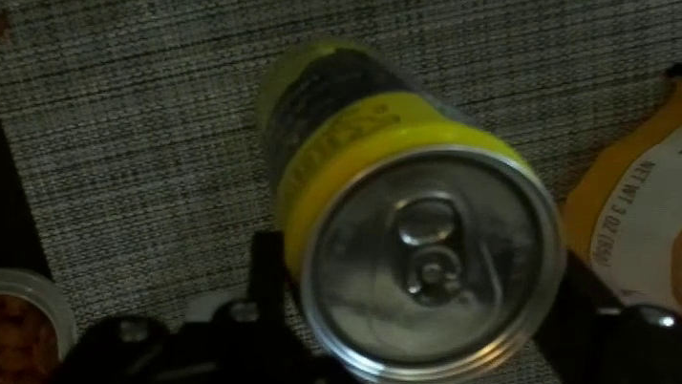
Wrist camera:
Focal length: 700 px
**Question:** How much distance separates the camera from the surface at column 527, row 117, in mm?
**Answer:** It's 297 mm away.

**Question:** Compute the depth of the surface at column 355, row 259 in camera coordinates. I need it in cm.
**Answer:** 14.5 cm or so.

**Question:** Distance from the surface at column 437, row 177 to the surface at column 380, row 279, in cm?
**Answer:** ~2.4 cm

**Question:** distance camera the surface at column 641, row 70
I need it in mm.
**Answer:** About 299 mm from the camera.

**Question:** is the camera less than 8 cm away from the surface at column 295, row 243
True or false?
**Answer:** false

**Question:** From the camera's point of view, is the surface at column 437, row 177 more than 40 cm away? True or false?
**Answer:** false

